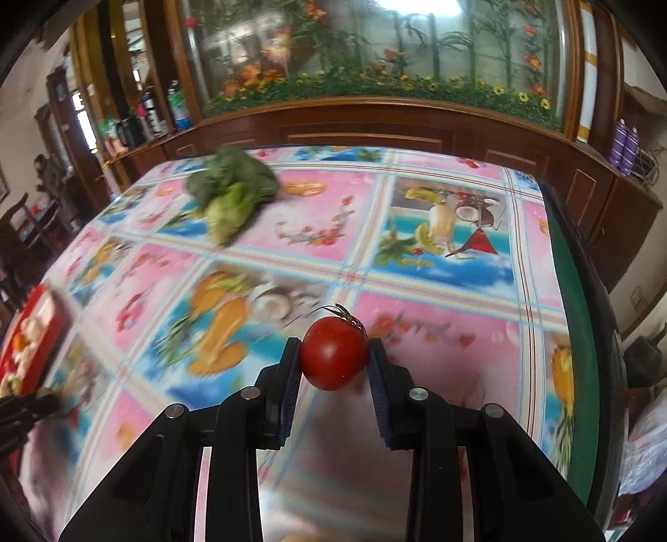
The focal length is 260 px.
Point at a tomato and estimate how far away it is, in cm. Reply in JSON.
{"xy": [333, 357], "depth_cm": 10.1}
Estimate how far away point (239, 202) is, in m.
0.230
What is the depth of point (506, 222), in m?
0.198
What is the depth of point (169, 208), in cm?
32.0
